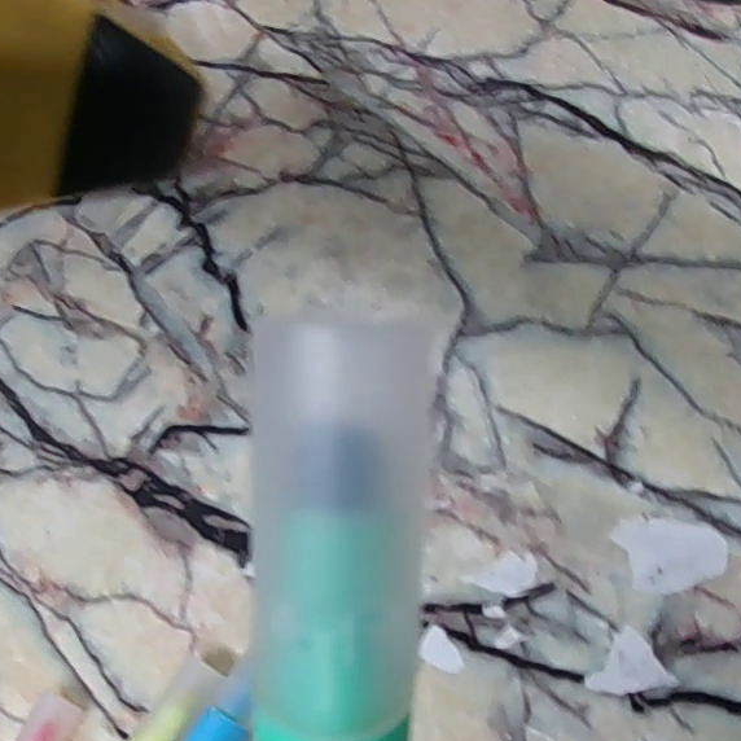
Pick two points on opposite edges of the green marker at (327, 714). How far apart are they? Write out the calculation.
True span: about 1.3 cm
Edge pixels: (255, 713), (408, 716)
Apparent span = sqrt((408 - 255)^2 + (716 - 713)^2) = 153 px
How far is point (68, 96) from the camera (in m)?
0.114
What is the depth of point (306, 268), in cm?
33.5
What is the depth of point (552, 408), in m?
0.278
